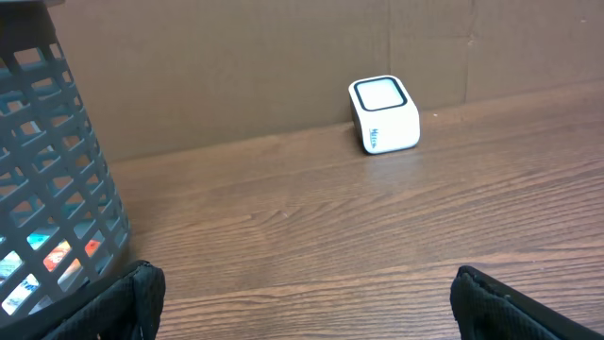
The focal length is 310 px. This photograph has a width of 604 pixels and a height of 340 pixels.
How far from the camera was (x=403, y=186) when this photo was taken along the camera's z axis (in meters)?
0.405

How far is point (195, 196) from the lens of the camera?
47.4cm

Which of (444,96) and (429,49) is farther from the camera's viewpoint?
(444,96)

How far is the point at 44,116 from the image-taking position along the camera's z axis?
23.8cm

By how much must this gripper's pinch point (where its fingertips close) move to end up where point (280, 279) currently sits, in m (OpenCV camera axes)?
(-0.022, 0.075, 0.214)

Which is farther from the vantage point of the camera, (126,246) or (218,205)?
(218,205)

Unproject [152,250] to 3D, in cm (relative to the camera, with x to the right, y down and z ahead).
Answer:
(-18.8, 9.9, 37.9)

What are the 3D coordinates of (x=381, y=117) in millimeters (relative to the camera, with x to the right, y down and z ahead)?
(119, -81, 464)

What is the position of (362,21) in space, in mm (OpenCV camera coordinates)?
(104, -262, 534)

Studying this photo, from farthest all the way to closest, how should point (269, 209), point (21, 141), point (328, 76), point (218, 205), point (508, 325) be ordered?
point (328, 76) → point (218, 205) → point (269, 209) → point (21, 141) → point (508, 325)

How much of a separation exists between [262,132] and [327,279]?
40.8cm

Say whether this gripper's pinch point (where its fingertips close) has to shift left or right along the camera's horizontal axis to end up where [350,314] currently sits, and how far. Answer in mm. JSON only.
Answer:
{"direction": "right", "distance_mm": 41}

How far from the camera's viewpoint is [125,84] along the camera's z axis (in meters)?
0.597

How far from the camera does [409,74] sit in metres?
0.581

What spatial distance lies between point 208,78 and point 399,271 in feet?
1.607

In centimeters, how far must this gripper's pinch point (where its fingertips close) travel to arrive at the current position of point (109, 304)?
5.1

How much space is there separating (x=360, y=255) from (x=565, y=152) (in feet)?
1.076

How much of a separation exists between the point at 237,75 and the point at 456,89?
1.397 feet

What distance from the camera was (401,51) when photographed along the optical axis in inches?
22.05

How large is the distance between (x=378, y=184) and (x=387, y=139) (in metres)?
0.091

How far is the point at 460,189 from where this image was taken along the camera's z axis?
1.250 feet

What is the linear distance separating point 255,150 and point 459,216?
1.205 ft

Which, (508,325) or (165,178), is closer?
(508,325)

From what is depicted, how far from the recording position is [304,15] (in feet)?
1.741

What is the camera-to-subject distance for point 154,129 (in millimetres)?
645

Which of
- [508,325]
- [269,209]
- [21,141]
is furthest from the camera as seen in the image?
[269,209]

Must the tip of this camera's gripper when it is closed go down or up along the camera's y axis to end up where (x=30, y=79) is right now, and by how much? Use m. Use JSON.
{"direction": "up", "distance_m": 0.103}
